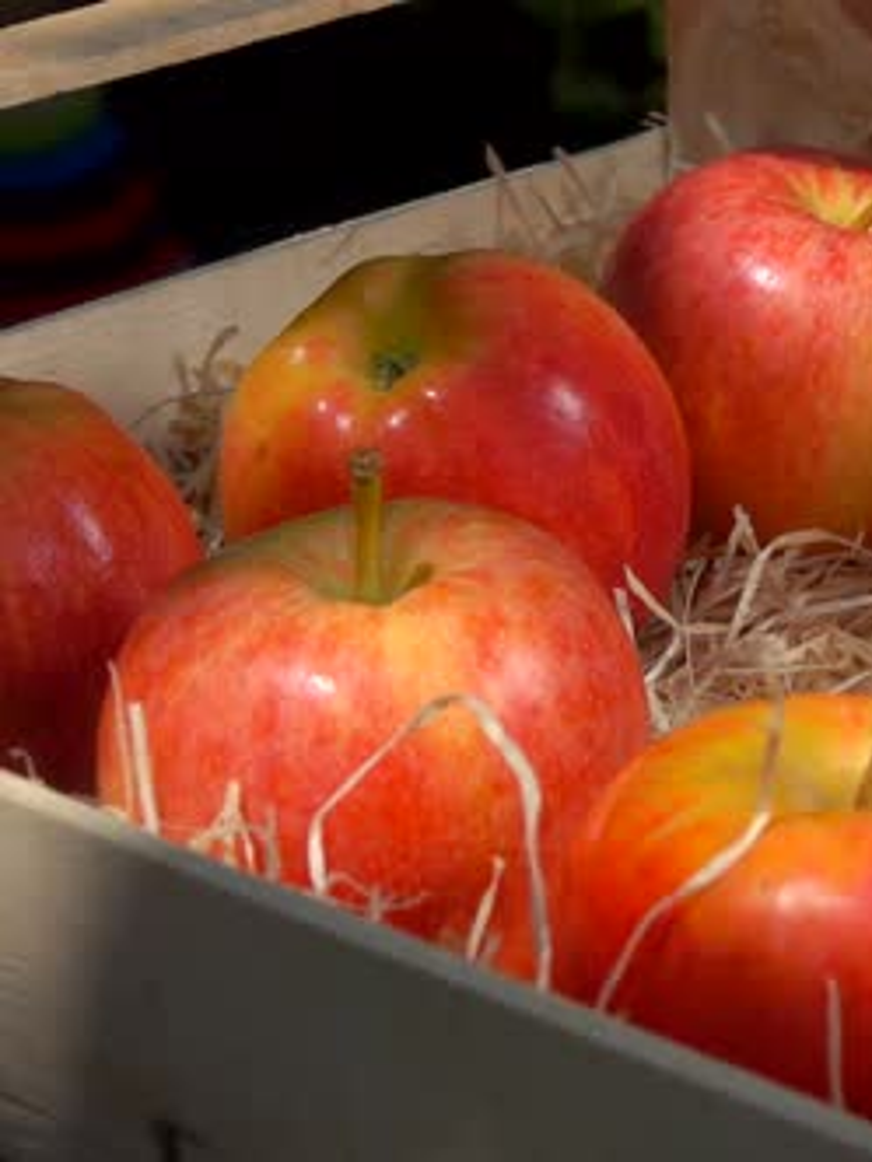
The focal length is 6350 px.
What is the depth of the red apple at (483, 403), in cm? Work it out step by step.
Opposite edges: (219, 444), (689, 444)
Real span: about 7.7 cm
Apparent span = 689 - 219 = 470 px
Depth = focal length * real span / apparent span = 6350 * 7.7 / 470 = 104.0 cm
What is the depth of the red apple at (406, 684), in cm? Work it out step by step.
Opposite edges: (146, 610), (584, 812)
Real span: about 7.1 cm
Apparent span = sqrt((584 - 146)^2 + (812 - 610)^2) = 482 px
Depth = focal length * real span / apparent span = 6350 * 7.1 / 482 = 93.5 cm
